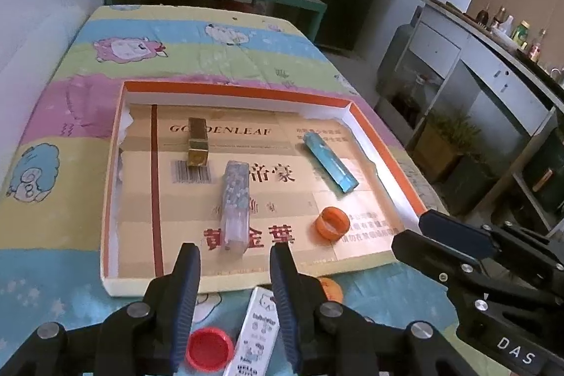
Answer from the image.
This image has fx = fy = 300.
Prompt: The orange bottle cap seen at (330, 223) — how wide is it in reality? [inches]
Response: 1.2 in.

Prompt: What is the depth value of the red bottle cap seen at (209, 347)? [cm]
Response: 17.2 cm.

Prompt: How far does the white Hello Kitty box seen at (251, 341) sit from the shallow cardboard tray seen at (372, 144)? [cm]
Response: 27.9 cm.

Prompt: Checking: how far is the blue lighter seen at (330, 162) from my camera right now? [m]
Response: 0.314 m.

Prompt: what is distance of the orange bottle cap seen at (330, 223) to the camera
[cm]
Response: 26.7 cm.

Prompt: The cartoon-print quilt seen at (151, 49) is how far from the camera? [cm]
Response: 44.7 cm.

